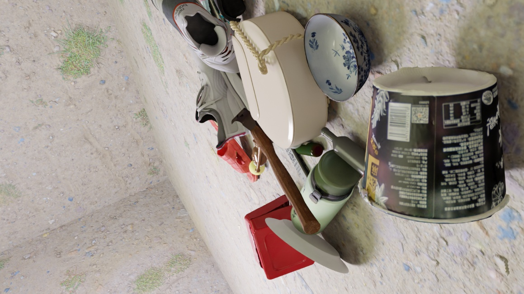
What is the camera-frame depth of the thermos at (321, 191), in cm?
70.9
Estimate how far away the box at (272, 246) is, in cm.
96.0
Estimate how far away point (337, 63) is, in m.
0.499
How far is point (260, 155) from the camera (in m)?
0.951
